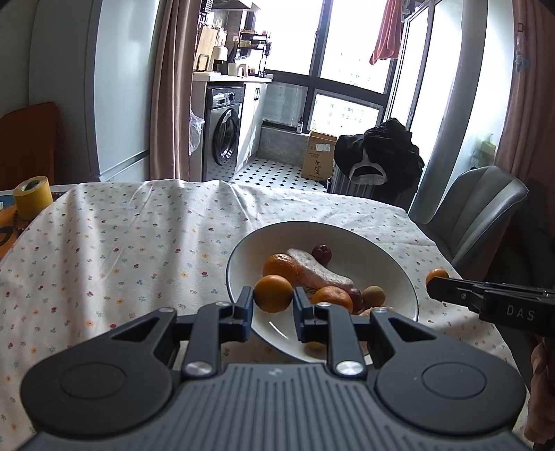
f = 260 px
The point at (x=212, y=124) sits 154.7 centimeters from the camera.
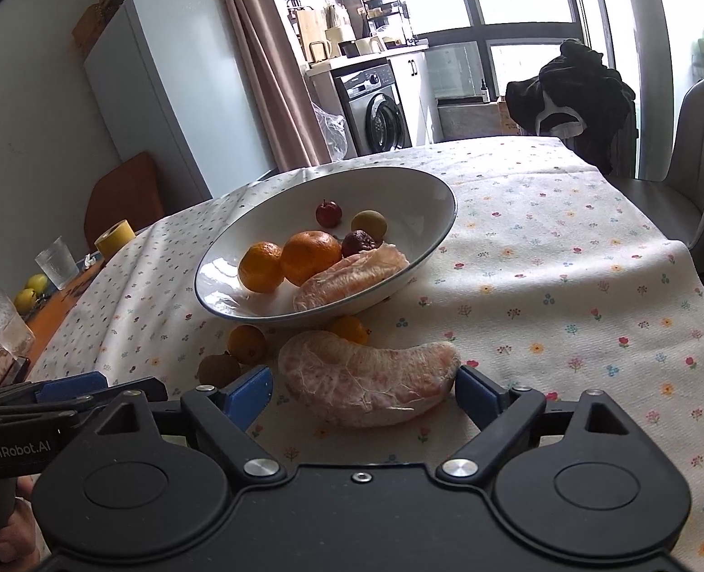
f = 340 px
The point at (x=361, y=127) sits 161.6 centimeters from the camera.
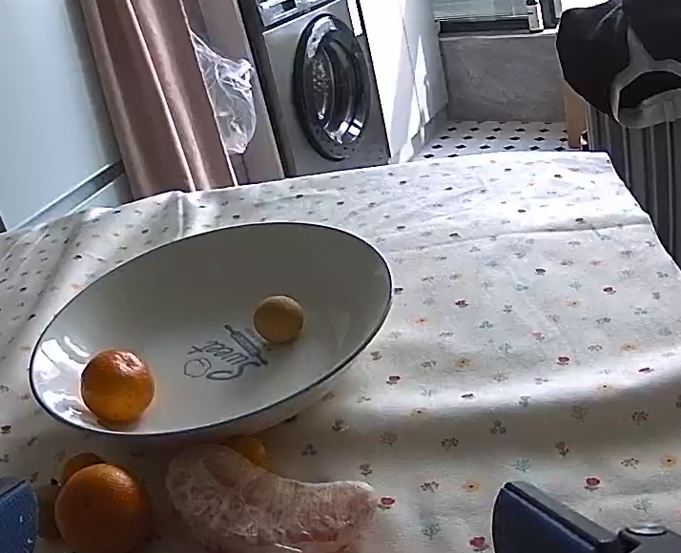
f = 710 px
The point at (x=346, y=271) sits 42.0 centimeters from the camera.
